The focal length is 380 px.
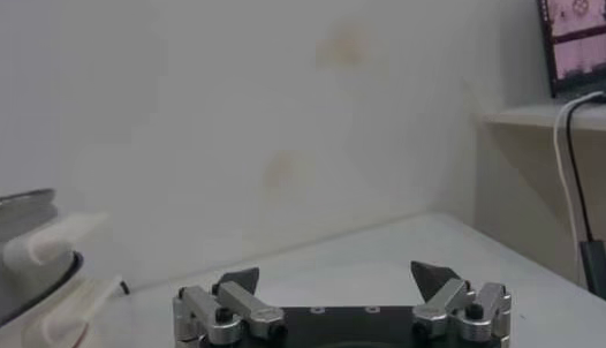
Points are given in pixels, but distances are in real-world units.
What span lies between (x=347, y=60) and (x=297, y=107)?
0.117 meters

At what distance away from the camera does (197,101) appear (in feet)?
2.039

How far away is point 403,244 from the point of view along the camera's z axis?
23.26 inches

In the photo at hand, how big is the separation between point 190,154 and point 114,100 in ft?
0.459

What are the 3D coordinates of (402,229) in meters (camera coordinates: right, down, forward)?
(0.173, 0.097, 0.651)

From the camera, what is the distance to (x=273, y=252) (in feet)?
2.219

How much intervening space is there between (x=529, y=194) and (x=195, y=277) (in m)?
0.660

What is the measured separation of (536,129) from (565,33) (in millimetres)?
175

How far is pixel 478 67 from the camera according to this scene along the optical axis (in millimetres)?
686

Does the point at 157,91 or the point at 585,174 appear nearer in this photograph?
the point at 157,91

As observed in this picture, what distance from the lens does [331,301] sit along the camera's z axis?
1.519 feet

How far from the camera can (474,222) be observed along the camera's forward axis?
735mm

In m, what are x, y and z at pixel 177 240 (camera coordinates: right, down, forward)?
(-0.212, 0.113, 0.652)

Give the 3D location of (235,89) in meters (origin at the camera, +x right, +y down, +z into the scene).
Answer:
(-0.109, -0.137, 0.627)

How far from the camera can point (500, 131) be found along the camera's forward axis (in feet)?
2.339

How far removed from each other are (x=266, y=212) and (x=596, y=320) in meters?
0.476

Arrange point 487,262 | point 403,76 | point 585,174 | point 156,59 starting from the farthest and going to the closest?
1. point 585,174
2. point 403,76
3. point 156,59
4. point 487,262

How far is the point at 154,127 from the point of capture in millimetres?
619

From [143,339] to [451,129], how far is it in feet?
1.972

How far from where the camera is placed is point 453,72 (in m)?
0.680

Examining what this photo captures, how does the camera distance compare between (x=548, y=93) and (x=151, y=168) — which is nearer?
(x=151, y=168)

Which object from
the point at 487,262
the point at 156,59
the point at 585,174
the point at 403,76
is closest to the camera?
the point at 487,262

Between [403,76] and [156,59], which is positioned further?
[403,76]
